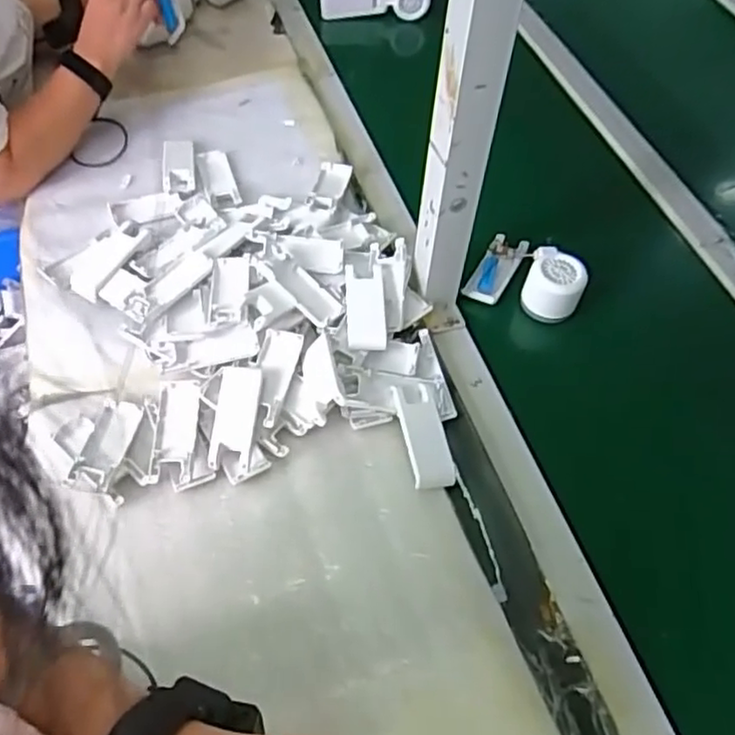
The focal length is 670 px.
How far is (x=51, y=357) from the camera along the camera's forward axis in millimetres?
662

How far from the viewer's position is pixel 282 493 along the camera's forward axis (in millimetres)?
596

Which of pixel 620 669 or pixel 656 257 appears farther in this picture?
pixel 656 257

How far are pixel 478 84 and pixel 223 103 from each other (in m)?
0.53

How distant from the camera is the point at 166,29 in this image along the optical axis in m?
0.90

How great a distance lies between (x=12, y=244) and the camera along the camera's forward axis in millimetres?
839

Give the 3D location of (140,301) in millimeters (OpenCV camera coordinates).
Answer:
(-231, -67, 666)

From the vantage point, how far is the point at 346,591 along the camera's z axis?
1.813 feet

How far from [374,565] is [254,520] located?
0.11 meters

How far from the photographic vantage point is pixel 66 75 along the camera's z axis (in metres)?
0.79

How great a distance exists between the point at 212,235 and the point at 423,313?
0.810ft

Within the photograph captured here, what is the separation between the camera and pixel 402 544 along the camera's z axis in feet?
1.88

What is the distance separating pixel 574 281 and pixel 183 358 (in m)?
0.41

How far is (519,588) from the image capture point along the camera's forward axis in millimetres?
562

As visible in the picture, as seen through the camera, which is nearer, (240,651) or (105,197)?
(240,651)

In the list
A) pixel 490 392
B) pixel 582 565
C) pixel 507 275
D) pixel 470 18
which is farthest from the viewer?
pixel 507 275

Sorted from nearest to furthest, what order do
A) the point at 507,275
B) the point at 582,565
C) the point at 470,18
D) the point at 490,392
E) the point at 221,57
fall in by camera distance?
the point at 470,18 → the point at 582,565 → the point at 490,392 → the point at 507,275 → the point at 221,57

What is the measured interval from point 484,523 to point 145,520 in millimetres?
300

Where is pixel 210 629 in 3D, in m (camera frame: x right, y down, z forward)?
(-0.129, 0.215, 0.531)

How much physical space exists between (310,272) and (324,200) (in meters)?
0.12

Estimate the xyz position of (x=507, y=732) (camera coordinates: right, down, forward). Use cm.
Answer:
(10.4, 27.2, 49.1)

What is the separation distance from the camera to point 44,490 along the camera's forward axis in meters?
0.56

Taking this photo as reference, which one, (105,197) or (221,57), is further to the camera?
(221,57)
